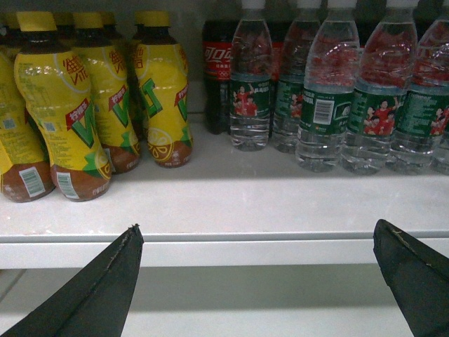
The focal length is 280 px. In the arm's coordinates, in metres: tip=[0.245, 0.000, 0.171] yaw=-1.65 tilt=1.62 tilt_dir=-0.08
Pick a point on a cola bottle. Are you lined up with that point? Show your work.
Cola bottle: pixel (218, 71)
Where the gripper would land if it went straight down: below the picture
Offset right in the picture ≈ -0.026 m
Offset up in the picture ≈ 0.408 m
Picture right, in the arm's axes = (cos(yaw), sin(yaw)) = (cos(-1.65), sin(-1.65)) = (-0.079, -0.997)
Picture up, in the arm's axes = (-sin(yaw), cos(yaw)) = (0.997, -0.079)
Move = offset right × picture right + offset up × picture up = -0.026 × (-0.079, -0.997) + 0.408 × (0.997, -0.079) = (0.409, -0.006) m
Target = tip + move = (0.245, 0.000) + (0.409, -0.006) = (0.654, -0.006) m
Length of the move = √(0.409² + (-0.006)²) = 0.409 m
Lined up (within 0.02 m)? 0.409 ≥ 0.02, so no
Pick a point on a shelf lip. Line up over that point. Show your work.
Shelf lip: pixel (245, 249)
Where the gripper would land if it went straight down: below the picture
Offset right in the picture ≈ 0.007 m
Offset up in the picture ≈ 0.151 m
Picture right, in the arm's axes = (cos(yaw), sin(yaw)) = (cos(-1.65), sin(-1.65)) = (-0.079, -0.997)
Picture up, in the arm's axes = (-sin(yaw), cos(yaw)) = (0.997, -0.079)
Move = offset right × picture right + offset up × picture up = 0.007 × (-0.079, -0.997) + 0.151 × (0.997, -0.079) = (0.150, -0.019) m
Target = tip + move = (0.245, 0.000) + (0.150, -0.019) = (0.395, -0.019) m
Length of the move = √(0.150² + (-0.019)²) = 0.151 m
Lined up before the move (within 0.02 m)? 0.151 ≥ 0.02, so no
